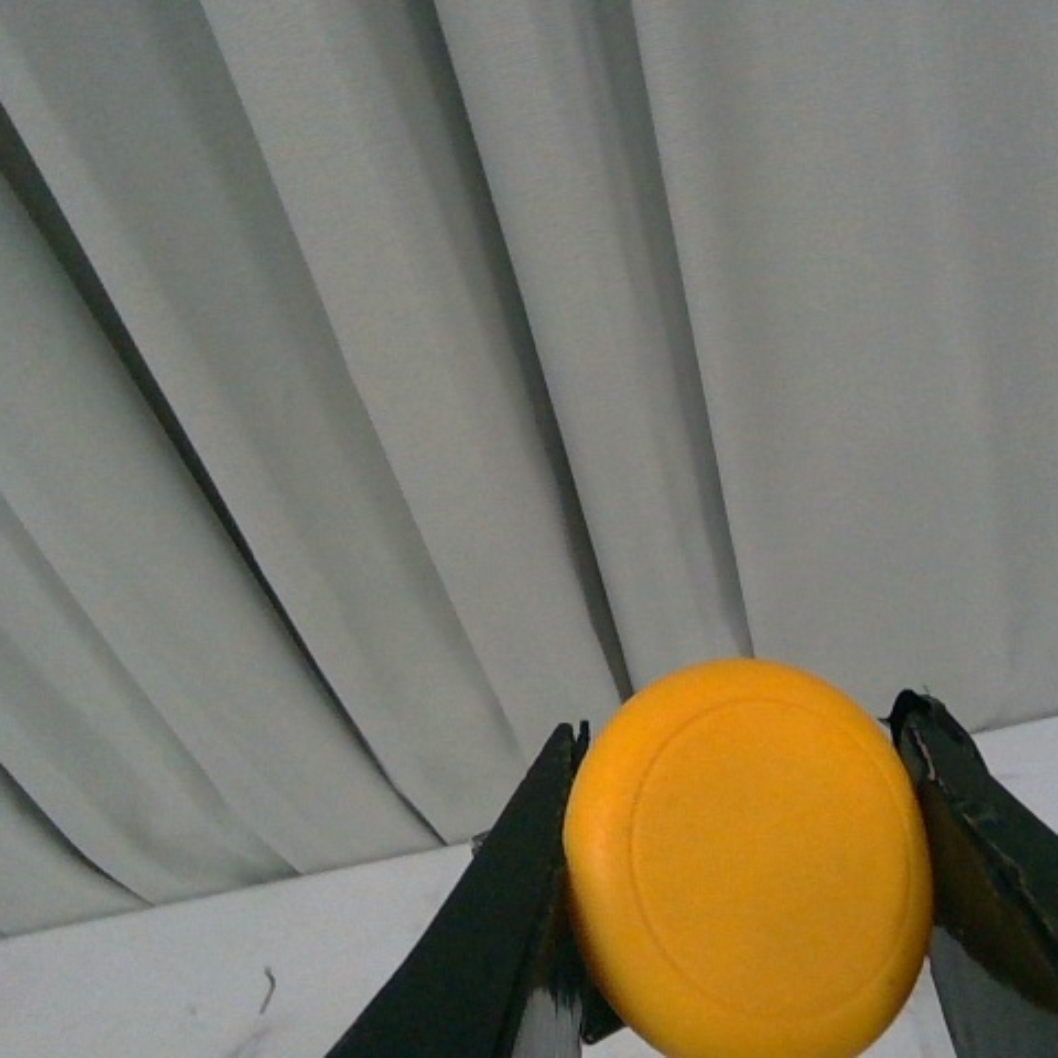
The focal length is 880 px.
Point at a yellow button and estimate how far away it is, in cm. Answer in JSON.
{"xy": [748, 843], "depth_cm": 7.9}
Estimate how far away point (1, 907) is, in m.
0.608
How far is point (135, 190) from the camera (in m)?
0.352
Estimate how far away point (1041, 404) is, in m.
0.404
